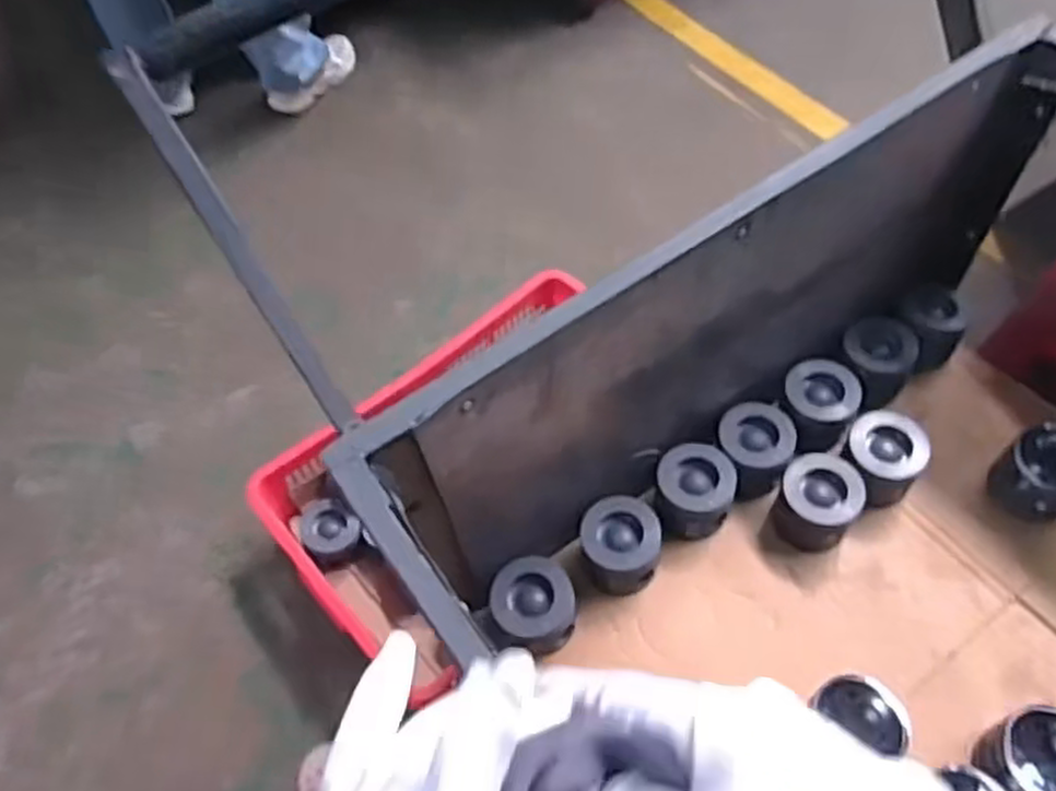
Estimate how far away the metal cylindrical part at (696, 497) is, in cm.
92.2
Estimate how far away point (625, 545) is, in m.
0.856
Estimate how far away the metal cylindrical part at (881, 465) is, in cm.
92.7
